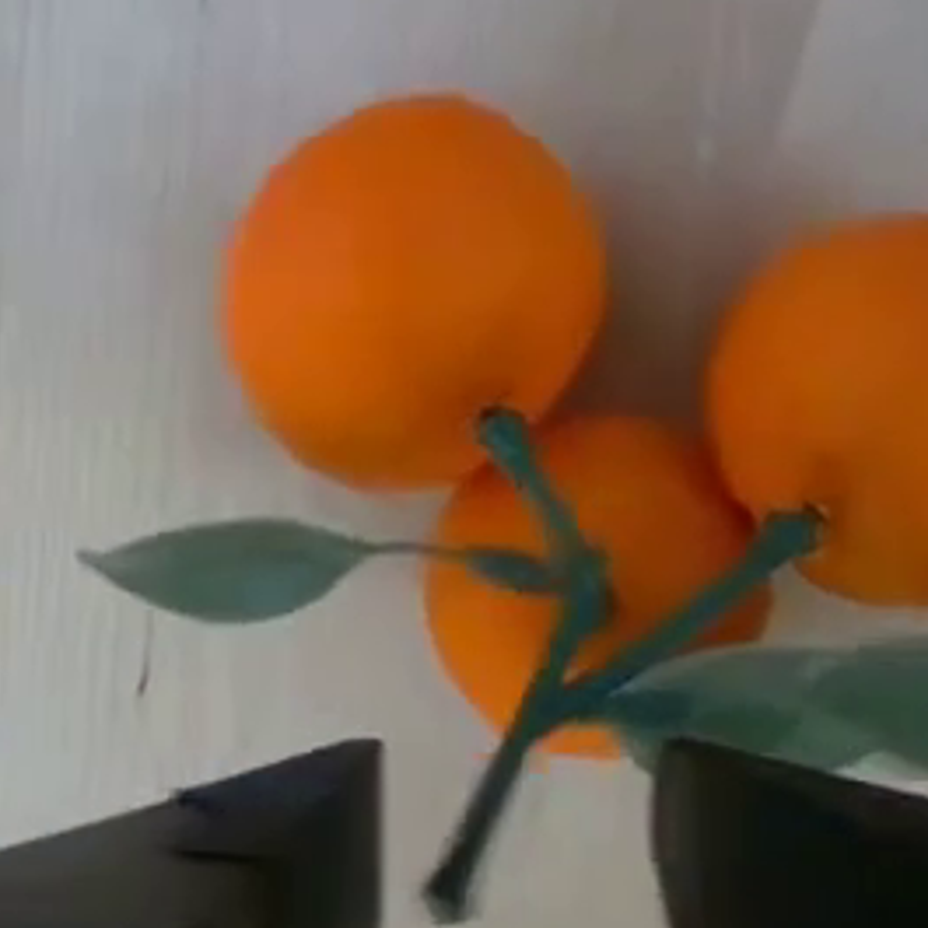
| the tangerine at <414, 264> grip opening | 4.1 centimeters. |
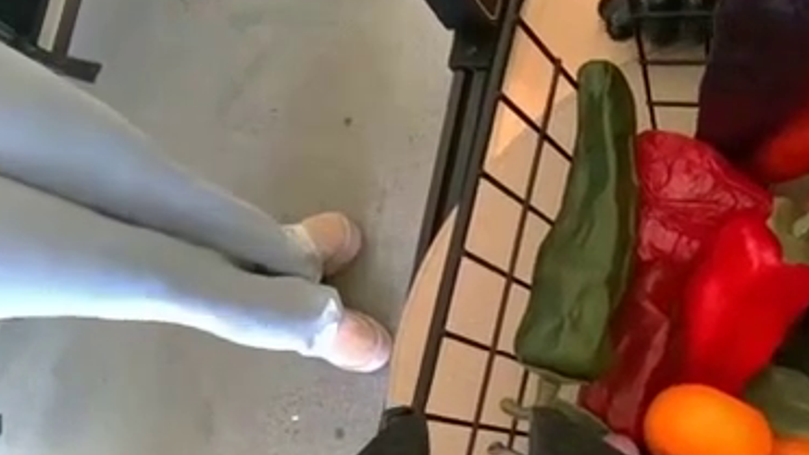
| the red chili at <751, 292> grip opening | 3.8 centimeters. |
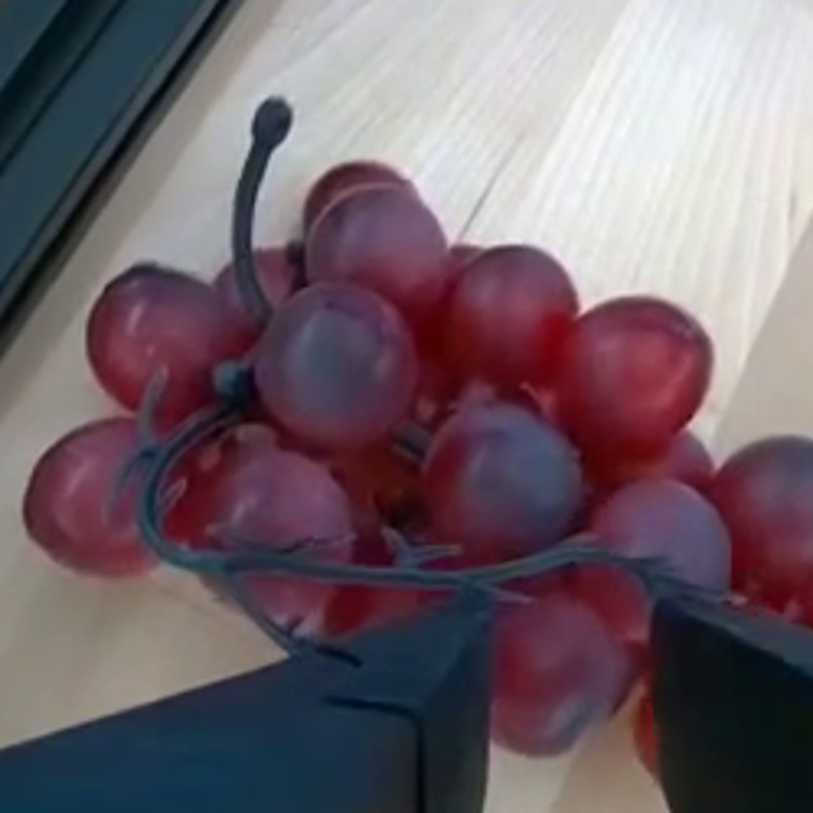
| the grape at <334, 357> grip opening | 1.9 centimeters. |
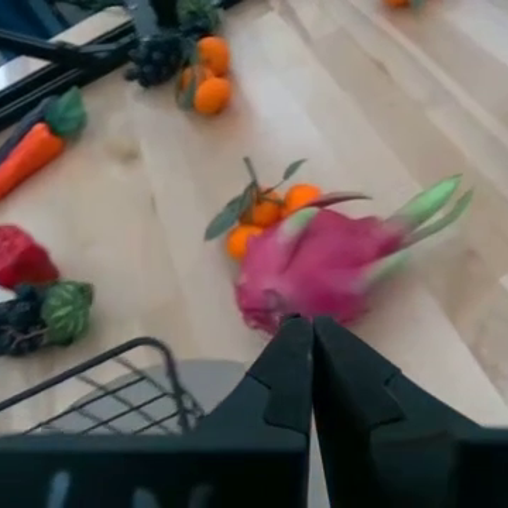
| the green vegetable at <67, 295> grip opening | 4.1 centimeters. |
